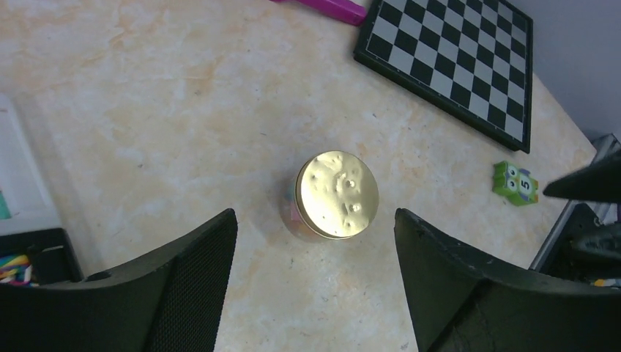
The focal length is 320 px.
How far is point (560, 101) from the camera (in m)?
0.651
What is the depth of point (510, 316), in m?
0.061
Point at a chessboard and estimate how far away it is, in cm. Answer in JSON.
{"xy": [449, 47], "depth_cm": 49.4}
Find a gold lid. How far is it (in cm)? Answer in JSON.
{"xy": [337, 194], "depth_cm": 29.2}
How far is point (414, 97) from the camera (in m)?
0.464
